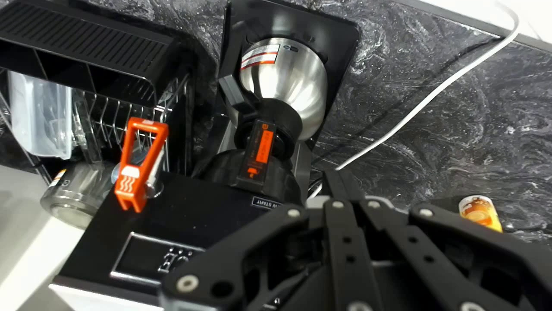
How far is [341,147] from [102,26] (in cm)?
50.4

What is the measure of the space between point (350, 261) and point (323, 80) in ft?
1.53

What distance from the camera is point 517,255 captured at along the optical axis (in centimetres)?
9.5

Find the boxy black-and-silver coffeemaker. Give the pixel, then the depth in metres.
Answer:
(194,211), 0.260 metres

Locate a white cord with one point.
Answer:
[452, 80]

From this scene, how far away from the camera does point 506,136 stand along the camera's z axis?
2.036 feet

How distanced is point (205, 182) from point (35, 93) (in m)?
0.41

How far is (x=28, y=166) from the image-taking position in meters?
0.79

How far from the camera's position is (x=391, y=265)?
0.307 ft

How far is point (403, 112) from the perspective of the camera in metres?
0.61

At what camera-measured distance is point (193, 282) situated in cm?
8.5

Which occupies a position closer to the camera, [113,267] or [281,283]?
[281,283]

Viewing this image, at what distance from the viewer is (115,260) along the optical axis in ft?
0.73

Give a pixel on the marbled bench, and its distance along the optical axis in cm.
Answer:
(483, 130), 61.7 cm

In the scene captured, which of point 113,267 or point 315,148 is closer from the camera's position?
point 113,267

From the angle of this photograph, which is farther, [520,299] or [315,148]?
[315,148]

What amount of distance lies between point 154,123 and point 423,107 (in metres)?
0.53

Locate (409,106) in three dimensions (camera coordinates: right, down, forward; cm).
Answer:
(24.9, -9.5, 60.2)

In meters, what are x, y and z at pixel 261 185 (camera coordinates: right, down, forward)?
(-0.015, 0.025, 0.281)

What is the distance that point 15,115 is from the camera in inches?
20.92
